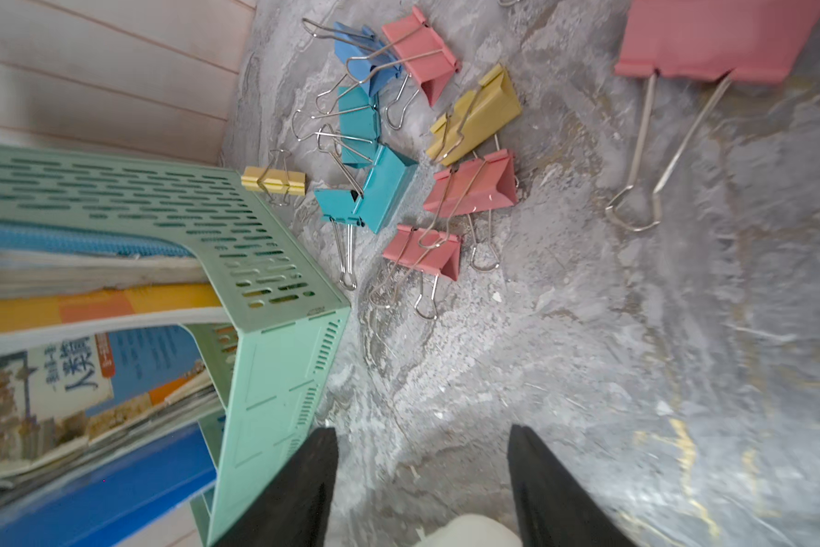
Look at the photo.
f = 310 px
### Which direction and how far sideways to align the fingertips with the yellow clip located at 493,109? Measure in m.
0.034 meters to the right.

### What left-right shift would put the TCP in line with the pink binder clip located at 699,36? Measure in m.
0.096 meters to the right.

### In the wrist-mounted camera's frame, is an up or a down shift needed to point at the yellow clip located at 493,109?
Up.

### Compute the lateral displacement of the green organizer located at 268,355 from the center of the fingertips. Measure in m.
0.118 meters to the left.

